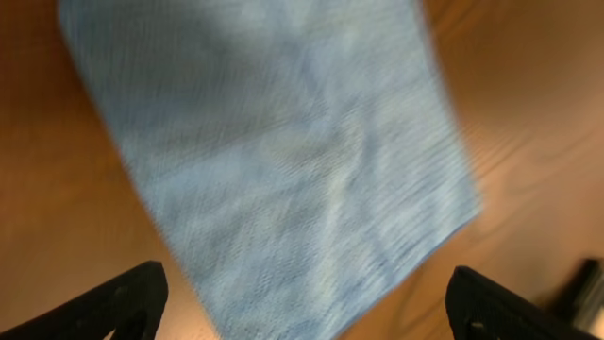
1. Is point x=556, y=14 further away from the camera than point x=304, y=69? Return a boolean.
True
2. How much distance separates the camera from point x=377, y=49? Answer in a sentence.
That's 28 centimeters.
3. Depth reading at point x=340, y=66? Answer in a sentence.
Its depth is about 26 centimeters.
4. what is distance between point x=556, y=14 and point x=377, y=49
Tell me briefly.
Around 37 centimeters.
